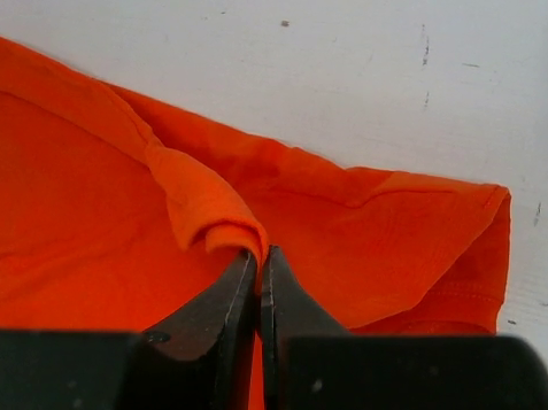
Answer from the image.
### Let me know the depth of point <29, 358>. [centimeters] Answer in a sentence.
Along the camera's viewing axis, point <29, 358> is 3.2 centimeters out.

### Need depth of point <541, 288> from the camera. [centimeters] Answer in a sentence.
Point <541, 288> lies at roughly 26.6 centimeters from the camera.

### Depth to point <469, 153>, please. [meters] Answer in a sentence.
The distance between the lens and point <469, 153> is 0.296 meters.

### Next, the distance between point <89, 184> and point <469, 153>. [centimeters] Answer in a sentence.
Measured in 3D, the distance from point <89, 184> to point <469, 153> is 28.7 centimeters.

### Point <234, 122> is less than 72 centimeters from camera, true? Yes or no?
Yes.

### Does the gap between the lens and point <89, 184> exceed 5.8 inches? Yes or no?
Yes.

